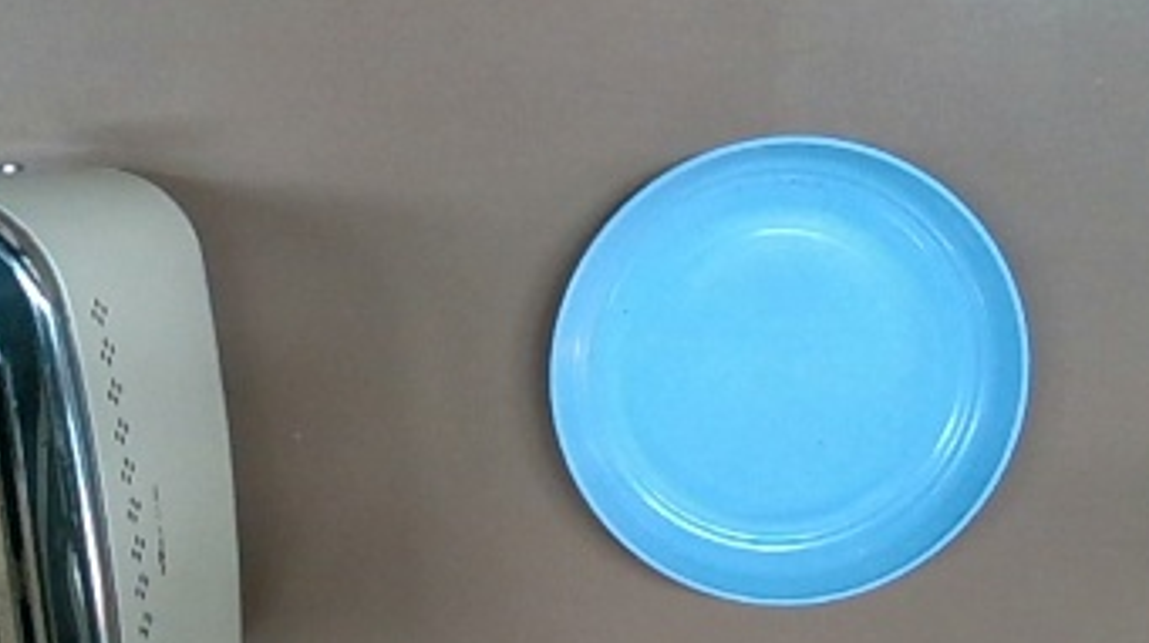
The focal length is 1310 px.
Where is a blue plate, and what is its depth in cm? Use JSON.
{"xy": [793, 341], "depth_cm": 55.8}
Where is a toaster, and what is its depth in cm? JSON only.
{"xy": [8, 318], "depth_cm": 38.4}
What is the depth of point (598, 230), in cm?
55.9
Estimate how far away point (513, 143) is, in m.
0.55
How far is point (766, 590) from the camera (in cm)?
56.4
